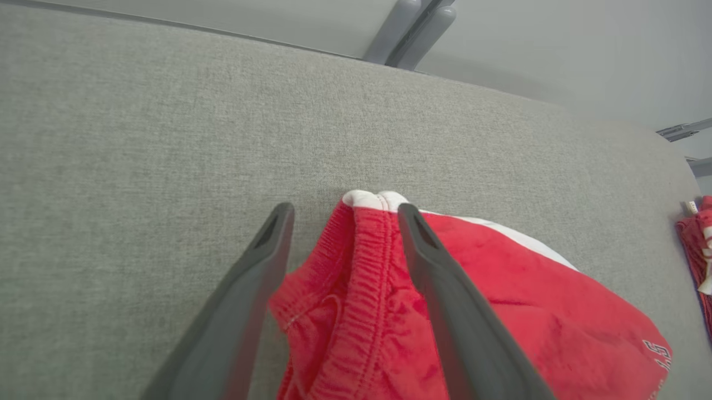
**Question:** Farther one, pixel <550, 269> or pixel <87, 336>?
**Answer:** pixel <550, 269>

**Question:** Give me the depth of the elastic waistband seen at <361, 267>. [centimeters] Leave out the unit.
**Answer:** 12.3

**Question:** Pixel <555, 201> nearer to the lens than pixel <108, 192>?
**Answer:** no

